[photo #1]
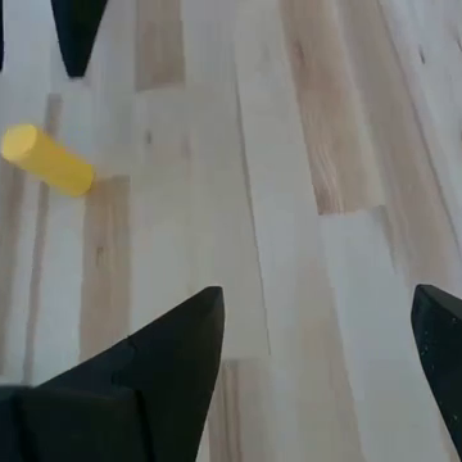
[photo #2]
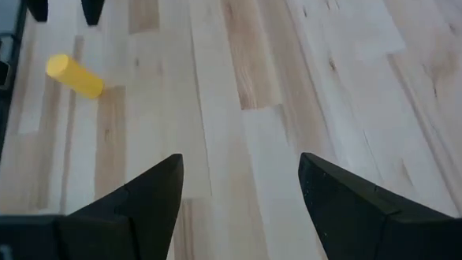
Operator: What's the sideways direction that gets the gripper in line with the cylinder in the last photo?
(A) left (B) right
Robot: (A) left
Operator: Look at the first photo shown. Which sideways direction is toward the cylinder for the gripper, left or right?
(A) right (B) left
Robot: (B) left
